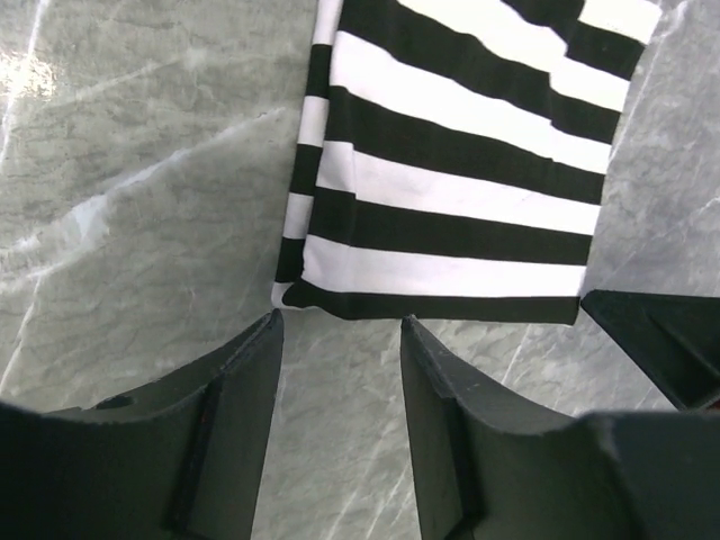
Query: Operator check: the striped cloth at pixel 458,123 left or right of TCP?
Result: right
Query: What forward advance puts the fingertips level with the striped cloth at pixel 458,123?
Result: 98 mm
